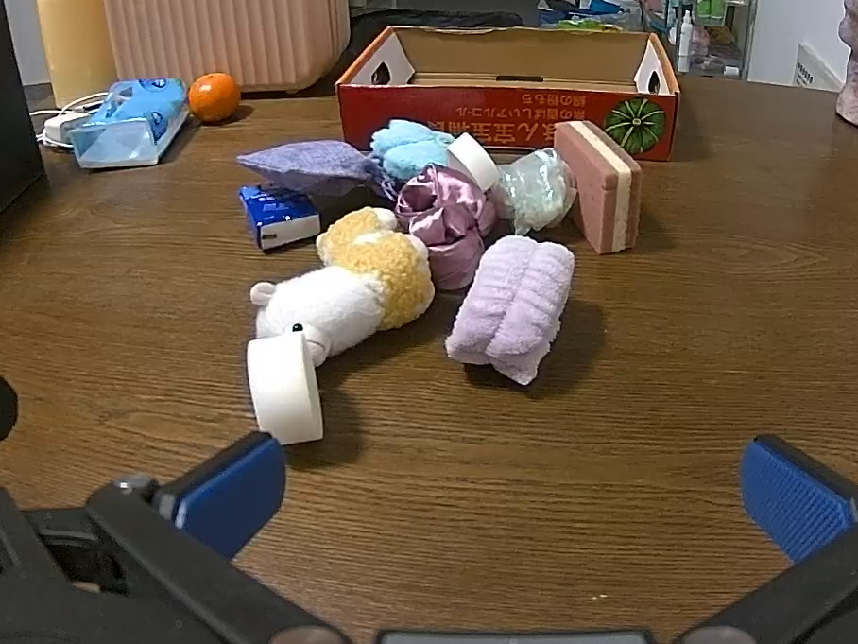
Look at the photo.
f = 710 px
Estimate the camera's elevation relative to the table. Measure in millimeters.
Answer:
297 mm
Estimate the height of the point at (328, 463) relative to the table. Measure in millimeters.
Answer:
0 mm
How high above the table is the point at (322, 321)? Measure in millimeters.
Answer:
37 mm
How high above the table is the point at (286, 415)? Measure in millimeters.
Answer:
38 mm
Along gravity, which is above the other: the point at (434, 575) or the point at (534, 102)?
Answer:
the point at (534, 102)
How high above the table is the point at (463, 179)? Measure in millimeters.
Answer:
55 mm
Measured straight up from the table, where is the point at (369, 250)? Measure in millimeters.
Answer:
57 mm
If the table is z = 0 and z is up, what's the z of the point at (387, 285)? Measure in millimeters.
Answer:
45 mm
